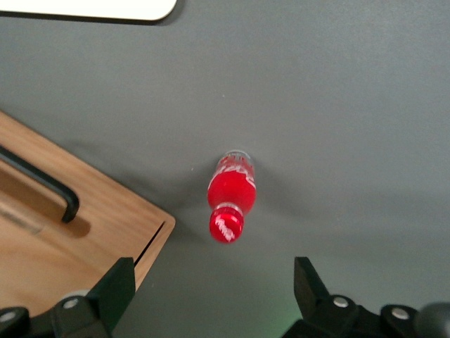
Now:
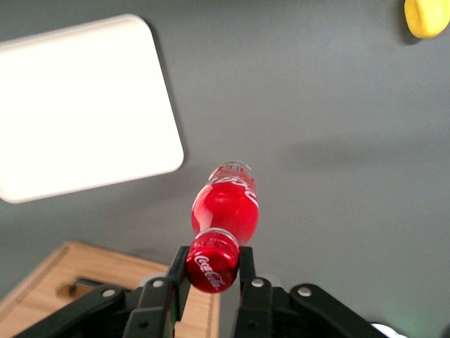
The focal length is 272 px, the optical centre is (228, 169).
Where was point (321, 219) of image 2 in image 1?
[345, 168]
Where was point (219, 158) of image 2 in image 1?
[228, 24]
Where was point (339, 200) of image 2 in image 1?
[379, 146]
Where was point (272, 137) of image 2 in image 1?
[313, 14]
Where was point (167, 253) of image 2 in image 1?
[112, 158]
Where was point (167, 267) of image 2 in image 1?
[110, 179]
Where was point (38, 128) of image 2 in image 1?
out of view
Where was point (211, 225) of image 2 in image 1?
moved
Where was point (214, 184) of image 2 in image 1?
moved
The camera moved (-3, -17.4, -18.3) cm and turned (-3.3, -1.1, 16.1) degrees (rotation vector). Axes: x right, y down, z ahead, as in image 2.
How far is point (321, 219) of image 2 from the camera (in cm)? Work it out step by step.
In image 1: (345, 168)
Lens distortion: small
Corrected for the turn = (345, 168) rotated by (3.3, 1.1, -16.1) degrees = (345, 119)
Disparity in y = 119 - 219 = -100 px
Pixels from centre = 119 - 169 = -50 px
Depth = (focal length · move down - pixels from centre · move ahead) / disparity = (272 · (-17.4) - (-50) · (-18.3)) / (-100) = (-4732.8 - 915) / (-100) = -5647.8 / (-100) = 56.5 cm
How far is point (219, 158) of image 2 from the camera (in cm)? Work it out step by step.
In image 1: (228, 24)
Lens distortion: small
Corrected for the turn = (228, 24) rotated by (3.3, 1.1, -16.1) degrees = (190, 9)
Disparity in y = 9 - 158 = -149 px
Pixels from centre = 9 - 169 = -160 px
Depth = (focal length · move down - pixels from centre · move ahead) / disparity = (272 · (-17.4) - (-160) · (-18.3)) / (-149) = (-4732.8 - 2928) / (-149) = -7660.8 / (-149) = 51.4 cm
